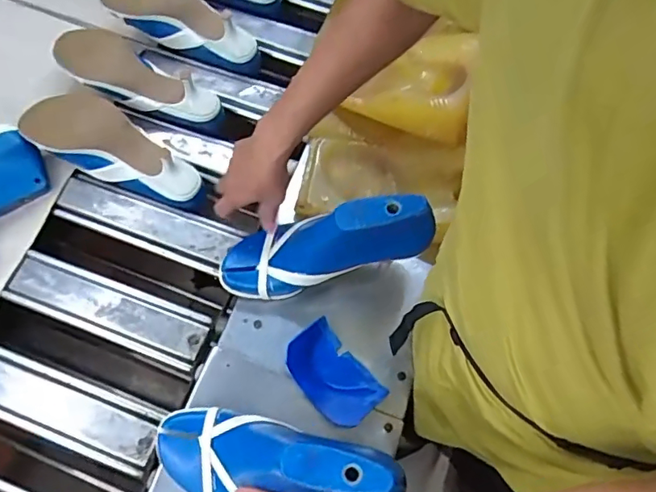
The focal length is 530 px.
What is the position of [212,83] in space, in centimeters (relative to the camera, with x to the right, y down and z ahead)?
(-19.1, -26.8, 87.7)

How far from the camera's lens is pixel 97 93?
76.4 centimetres

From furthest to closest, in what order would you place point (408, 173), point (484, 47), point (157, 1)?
point (157, 1), point (408, 173), point (484, 47)

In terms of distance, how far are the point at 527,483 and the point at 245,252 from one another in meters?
0.42

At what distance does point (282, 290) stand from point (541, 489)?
0.36 meters

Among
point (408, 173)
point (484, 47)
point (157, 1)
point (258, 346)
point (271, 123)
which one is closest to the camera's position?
point (484, 47)

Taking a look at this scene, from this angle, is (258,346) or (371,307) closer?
(258,346)

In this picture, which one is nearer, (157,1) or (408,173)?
(408,173)

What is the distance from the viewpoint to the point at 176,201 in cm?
75.4

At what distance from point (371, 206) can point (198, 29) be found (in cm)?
47.1

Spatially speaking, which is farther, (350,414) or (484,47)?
(350,414)

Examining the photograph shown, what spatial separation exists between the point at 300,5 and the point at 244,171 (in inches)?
18.77

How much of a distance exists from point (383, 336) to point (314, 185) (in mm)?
231

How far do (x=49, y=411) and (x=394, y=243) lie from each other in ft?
1.53

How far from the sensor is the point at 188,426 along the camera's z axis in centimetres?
57.4

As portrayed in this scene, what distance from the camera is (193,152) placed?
31.55 inches

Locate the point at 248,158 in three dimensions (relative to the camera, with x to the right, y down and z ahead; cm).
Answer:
(-8.9, -9.8, 59.3)

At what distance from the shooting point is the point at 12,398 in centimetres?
65.2

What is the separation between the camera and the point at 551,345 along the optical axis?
0.39 metres

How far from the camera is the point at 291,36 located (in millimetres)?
914

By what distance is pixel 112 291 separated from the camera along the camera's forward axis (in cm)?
70.3

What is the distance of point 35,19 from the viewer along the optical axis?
877 millimetres

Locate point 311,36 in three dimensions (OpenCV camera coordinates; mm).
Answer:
(-29, -363, 922)
